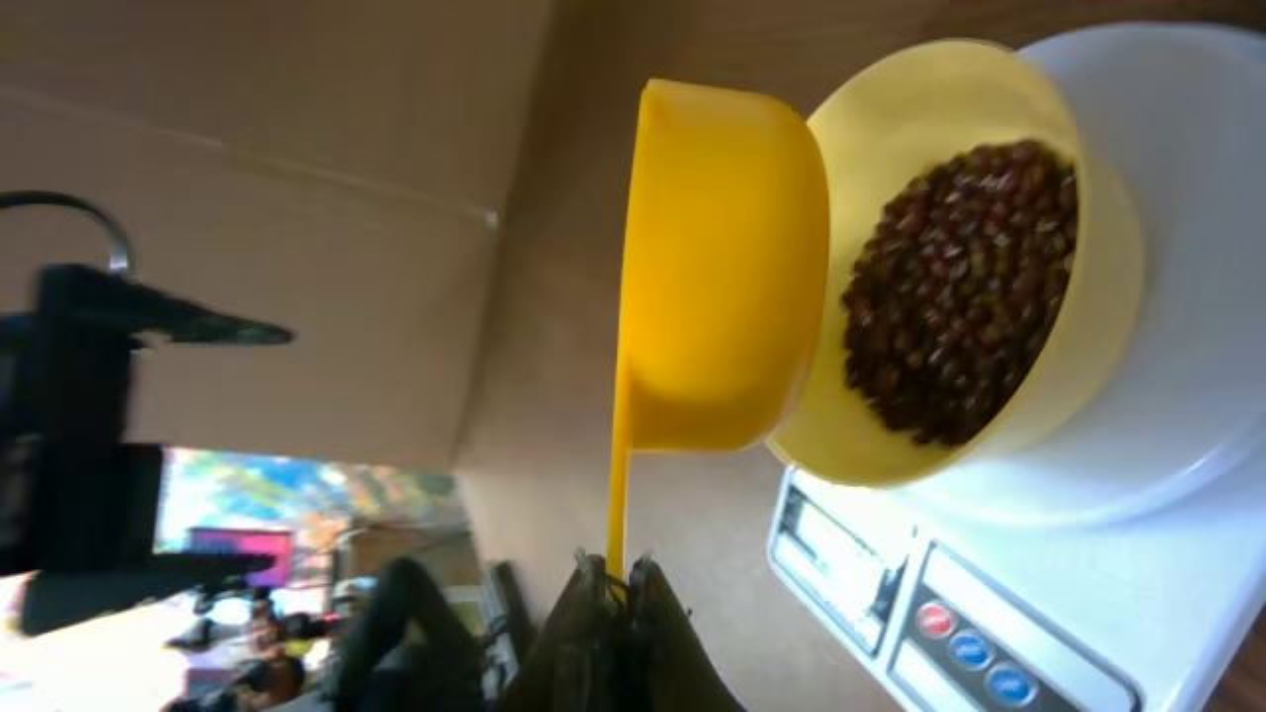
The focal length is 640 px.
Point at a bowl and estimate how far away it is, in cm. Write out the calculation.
Position in the image: (952, 95)
Edge pixels: (941, 469), (996, 46)
Apparent span = √((996 - 941)² + (469 - 46)²) = 427 px
Real span ≈ 10.9 cm
Distance = focal length × real span / apparent span = 640 × 10.9 / 427 = 16.3 cm
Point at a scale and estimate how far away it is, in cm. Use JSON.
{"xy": [1035, 582], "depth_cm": 18.2}
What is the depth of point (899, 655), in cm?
22.5
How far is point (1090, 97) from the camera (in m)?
0.169
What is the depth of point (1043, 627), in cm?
17.9
